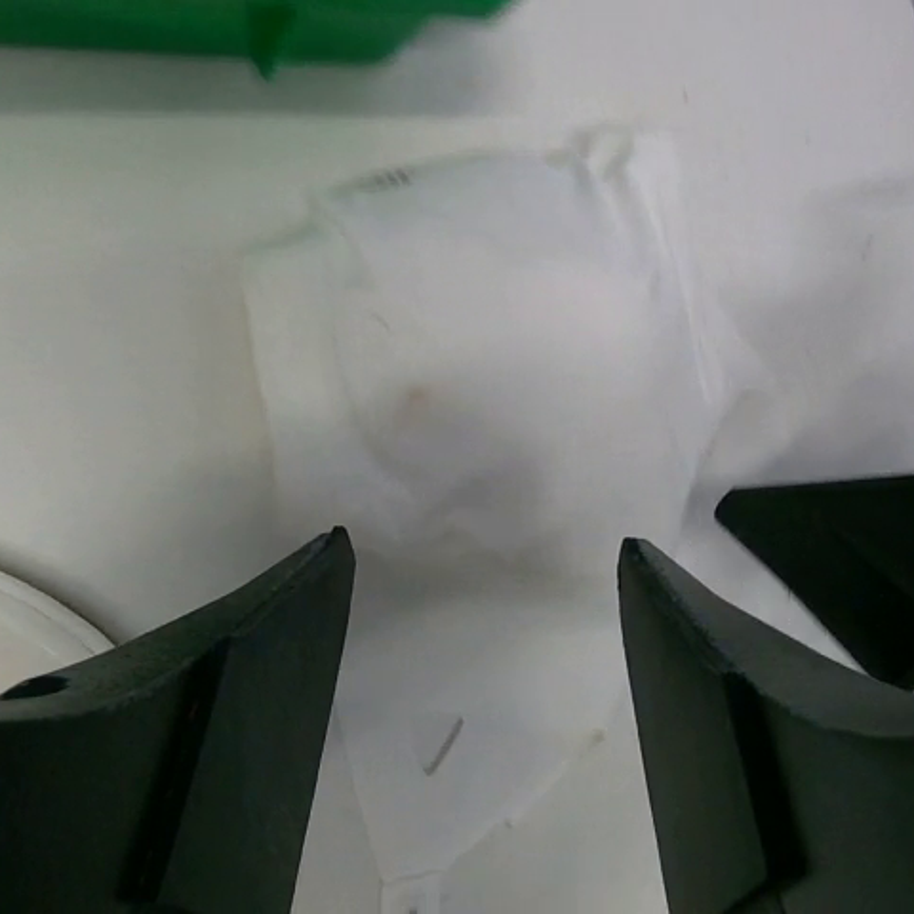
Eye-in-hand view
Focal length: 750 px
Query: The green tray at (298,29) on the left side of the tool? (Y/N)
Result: Y
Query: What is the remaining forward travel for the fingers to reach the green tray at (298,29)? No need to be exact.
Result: Still 5 in.
